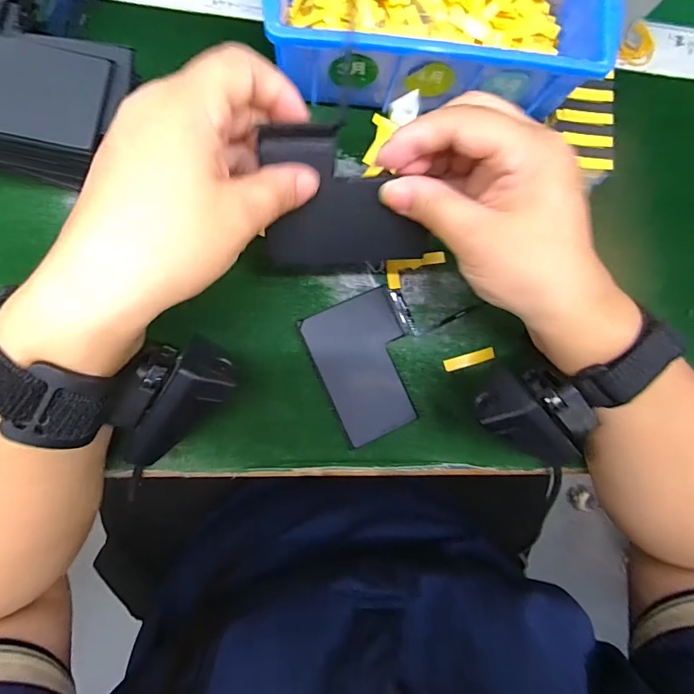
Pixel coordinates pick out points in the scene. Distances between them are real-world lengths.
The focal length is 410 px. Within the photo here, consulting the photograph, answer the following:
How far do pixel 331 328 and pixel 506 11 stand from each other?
0.753 ft

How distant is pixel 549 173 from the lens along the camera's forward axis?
0.551 ft

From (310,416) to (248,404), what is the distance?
38 millimetres

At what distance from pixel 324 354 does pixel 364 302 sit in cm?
4.3

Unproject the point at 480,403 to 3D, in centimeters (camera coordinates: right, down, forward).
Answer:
(6.9, 3.0, 21.5)

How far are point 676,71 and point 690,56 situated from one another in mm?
14

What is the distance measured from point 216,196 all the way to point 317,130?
0.06m

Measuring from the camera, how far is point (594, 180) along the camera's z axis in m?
0.29

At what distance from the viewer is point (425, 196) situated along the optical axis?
194 millimetres

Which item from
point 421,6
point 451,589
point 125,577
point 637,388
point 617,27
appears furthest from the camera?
point 125,577

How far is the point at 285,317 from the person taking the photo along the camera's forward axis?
0.855 ft

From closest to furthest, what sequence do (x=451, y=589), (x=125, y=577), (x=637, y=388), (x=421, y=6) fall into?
(x=637, y=388) → (x=421, y=6) → (x=451, y=589) → (x=125, y=577)

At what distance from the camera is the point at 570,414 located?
0.21 metres

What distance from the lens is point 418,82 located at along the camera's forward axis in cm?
25.2

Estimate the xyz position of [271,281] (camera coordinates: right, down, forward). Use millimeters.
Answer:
(-47, -41, 259)

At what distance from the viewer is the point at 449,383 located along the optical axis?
272 millimetres

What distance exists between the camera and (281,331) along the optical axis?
259 millimetres

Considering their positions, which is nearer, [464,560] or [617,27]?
[617,27]

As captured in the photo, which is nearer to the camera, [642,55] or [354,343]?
[354,343]

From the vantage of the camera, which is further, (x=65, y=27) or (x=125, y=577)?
(x=125, y=577)

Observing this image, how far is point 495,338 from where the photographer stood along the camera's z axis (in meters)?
0.28

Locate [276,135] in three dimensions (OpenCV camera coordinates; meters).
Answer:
(-0.032, -0.094, 0.184)

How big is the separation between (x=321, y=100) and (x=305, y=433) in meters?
0.21
